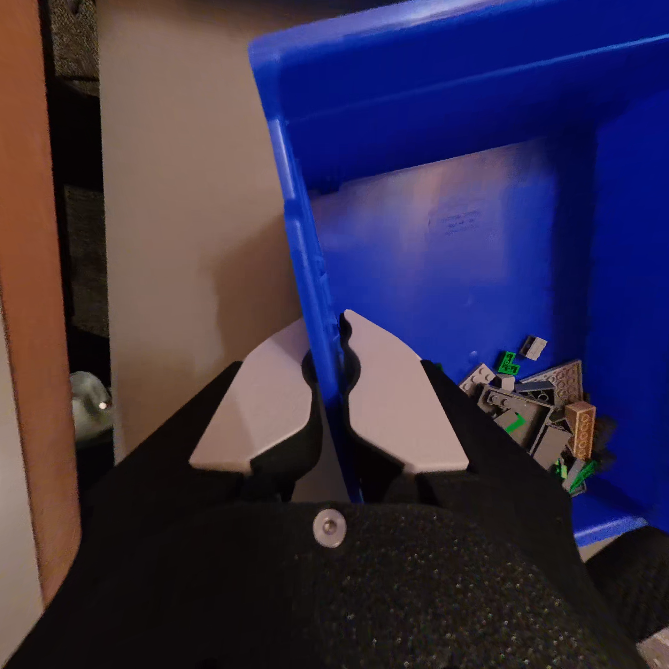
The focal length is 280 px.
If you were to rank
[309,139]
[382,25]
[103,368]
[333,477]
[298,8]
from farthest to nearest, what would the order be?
1. [103,368]
2. [333,477]
3. [298,8]
4. [309,139]
5. [382,25]

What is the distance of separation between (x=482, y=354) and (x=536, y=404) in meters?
0.052

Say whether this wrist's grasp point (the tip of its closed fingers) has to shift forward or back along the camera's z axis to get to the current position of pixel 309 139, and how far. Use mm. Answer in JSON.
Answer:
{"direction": "back", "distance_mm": 36}

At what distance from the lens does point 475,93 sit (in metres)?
0.106

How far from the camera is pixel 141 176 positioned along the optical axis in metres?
0.166

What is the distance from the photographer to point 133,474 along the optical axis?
6.0 centimetres

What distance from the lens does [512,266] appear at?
18.6 cm

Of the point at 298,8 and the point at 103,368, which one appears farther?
the point at 103,368

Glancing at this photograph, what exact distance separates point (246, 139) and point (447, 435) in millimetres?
186

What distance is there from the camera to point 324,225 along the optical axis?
0.168 meters

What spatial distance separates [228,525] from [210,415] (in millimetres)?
31

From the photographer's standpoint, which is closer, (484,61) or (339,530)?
(339,530)

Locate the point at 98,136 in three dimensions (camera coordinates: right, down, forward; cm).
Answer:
(-14.3, -11.9, 16.9)

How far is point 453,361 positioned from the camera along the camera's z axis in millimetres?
201

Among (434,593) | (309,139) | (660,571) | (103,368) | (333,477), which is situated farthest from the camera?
(103,368)

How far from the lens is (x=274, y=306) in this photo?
194mm

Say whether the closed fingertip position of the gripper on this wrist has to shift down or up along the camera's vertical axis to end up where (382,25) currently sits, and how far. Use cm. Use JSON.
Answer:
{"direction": "up", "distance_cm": 6.8}

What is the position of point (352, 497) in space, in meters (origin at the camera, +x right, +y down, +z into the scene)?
(0.007, 0.061, 0.106)

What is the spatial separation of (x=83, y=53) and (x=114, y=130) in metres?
0.791

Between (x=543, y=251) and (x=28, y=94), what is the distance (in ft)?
0.915

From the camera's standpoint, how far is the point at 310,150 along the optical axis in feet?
0.379

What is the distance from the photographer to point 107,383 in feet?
1.363

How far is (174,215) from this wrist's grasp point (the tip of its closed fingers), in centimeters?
12.1

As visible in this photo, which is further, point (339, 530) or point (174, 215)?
point (174, 215)

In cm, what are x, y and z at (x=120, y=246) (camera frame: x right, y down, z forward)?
(-13.5, -5.5, 17.6)

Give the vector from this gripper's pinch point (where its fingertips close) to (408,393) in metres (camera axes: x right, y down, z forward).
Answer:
(0.023, 0.027, -0.061)

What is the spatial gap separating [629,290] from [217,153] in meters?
0.266
